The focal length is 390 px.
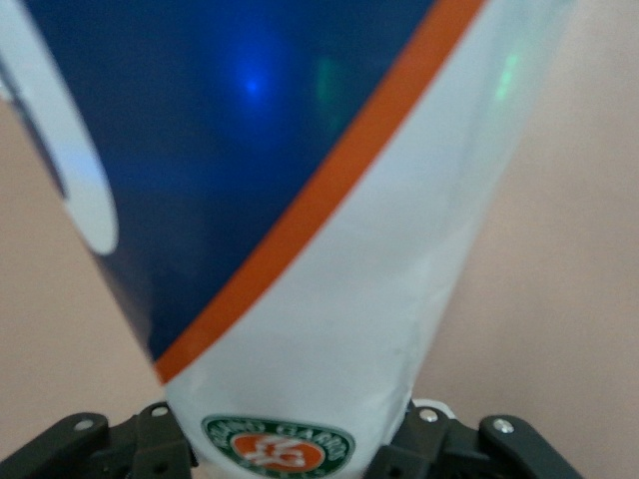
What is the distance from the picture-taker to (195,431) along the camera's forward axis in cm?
10.0

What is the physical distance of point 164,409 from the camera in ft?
0.380

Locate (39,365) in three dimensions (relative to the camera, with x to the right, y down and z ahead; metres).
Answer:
(-0.154, 0.066, 0.209)

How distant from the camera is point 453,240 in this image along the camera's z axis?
0.940ft

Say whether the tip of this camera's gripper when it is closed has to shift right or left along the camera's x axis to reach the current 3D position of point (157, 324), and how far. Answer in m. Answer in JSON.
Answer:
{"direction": "left", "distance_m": 0.030}

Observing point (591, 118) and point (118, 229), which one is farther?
point (591, 118)

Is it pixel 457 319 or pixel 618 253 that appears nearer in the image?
pixel 457 319

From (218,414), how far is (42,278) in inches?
8.42

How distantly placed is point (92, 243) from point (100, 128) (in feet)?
0.099

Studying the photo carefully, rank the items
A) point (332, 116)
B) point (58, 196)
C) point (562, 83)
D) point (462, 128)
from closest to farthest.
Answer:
point (332, 116), point (462, 128), point (58, 196), point (562, 83)

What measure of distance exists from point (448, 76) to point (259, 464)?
197 mm

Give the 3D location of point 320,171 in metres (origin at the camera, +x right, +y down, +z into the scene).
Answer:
(0.000, -0.019, 0.102)

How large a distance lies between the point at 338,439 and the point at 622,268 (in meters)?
0.308

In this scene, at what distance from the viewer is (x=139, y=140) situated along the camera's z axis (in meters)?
0.096

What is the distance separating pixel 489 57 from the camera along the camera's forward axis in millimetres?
294

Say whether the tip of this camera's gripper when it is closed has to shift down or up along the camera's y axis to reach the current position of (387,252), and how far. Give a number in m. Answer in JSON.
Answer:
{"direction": "up", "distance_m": 0.059}

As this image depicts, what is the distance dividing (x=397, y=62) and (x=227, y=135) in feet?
0.299

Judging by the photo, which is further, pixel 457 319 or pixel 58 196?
pixel 58 196

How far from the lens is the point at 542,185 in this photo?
0.358m

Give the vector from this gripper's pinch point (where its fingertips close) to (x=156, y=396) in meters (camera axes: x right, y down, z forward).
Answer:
(-0.078, 0.019, 0.041)

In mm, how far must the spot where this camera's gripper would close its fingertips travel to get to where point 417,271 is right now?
102

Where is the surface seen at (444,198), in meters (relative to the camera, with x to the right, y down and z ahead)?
(0.079, -0.030, 0.250)

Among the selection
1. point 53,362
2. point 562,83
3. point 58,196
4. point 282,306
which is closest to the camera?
point 282,306

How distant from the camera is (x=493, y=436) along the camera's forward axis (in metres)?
0.102

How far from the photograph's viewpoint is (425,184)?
171 millimetres

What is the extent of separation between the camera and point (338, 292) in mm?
95

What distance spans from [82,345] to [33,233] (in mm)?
103
